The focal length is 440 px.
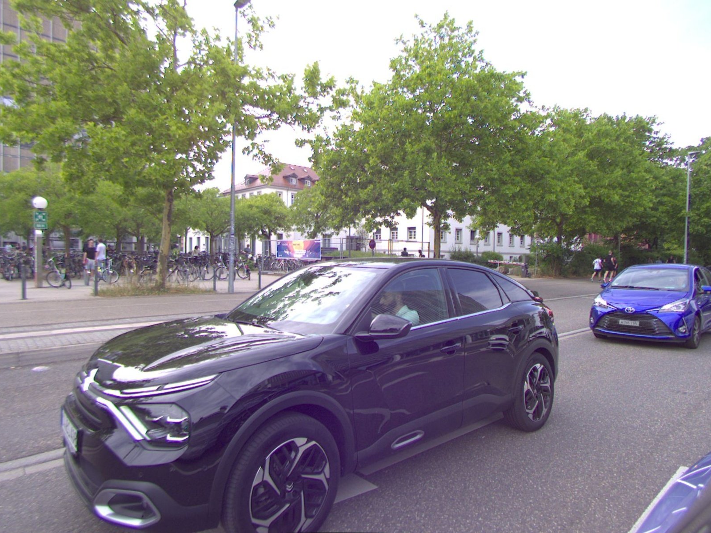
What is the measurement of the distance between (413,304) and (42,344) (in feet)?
17.7

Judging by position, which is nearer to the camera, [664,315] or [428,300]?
[428,300]

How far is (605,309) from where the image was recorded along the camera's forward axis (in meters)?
8.76

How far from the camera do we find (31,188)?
20.9m

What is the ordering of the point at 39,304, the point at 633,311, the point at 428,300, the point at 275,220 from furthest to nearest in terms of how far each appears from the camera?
the point at 275,220
the point at 39,304
the point at 633,311
the point at 428,300

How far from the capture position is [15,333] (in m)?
6.54

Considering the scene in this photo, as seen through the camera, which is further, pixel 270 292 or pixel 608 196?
pixel 608 196

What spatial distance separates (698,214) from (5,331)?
36857 mm

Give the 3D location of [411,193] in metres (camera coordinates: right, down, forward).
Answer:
(2.24, -2.86, 18.00)

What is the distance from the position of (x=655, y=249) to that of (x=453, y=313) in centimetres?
5050

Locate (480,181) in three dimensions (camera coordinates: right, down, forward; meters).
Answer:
(5.92, -3.88, 21.20)

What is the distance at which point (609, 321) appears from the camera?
8.63m

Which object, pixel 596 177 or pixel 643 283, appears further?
pixel 596 177

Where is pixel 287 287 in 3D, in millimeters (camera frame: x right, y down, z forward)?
(-607, 180, 3915)

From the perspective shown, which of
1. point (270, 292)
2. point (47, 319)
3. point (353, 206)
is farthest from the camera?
point (353, 206)

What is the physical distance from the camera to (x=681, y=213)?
3265 cm

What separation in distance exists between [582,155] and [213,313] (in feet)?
94.4

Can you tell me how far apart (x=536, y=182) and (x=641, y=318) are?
1440cm

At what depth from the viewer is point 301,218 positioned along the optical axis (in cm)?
3093

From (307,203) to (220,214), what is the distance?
23.4ft

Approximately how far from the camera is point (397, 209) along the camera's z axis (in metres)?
21.1

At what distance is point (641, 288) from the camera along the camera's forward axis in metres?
8.51

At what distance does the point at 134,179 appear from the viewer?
12.1 m
